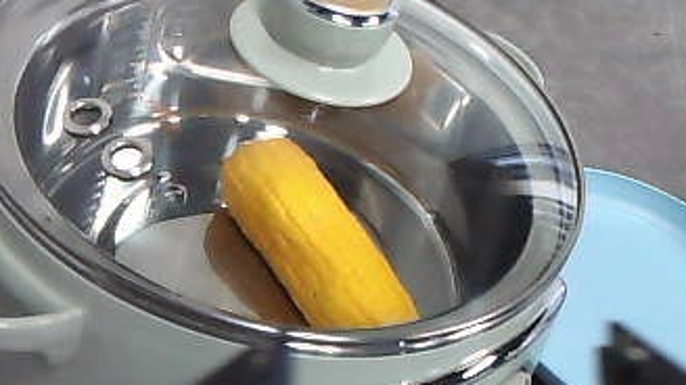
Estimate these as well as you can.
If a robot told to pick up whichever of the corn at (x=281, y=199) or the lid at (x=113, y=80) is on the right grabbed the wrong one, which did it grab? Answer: The lid
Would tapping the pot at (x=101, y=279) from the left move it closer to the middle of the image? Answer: Yes
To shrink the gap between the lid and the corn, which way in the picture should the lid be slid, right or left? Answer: Right
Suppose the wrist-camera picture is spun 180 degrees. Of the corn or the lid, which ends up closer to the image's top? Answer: The corn
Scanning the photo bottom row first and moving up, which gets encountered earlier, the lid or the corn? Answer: The corn
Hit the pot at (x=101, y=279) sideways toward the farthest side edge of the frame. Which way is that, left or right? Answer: Right
